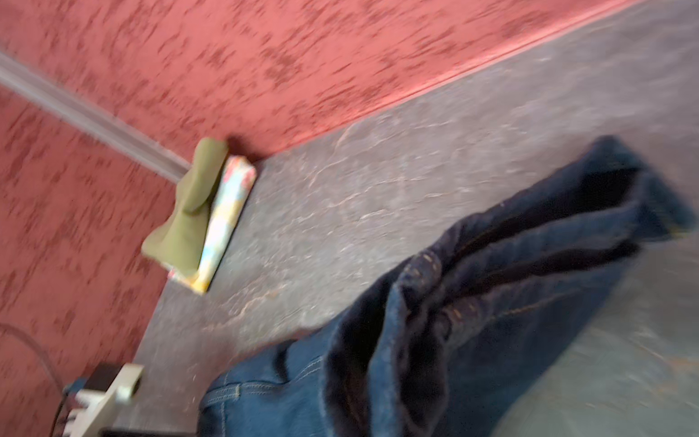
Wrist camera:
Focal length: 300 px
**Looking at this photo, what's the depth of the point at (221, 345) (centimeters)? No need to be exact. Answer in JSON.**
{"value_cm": 44}

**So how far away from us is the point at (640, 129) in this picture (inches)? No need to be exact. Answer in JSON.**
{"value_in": 9}

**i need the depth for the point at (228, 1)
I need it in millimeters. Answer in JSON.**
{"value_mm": 388}

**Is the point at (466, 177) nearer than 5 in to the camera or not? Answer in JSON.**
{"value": false}

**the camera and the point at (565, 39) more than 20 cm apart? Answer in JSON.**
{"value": true}

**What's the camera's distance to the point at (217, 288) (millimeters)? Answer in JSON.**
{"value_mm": 516}

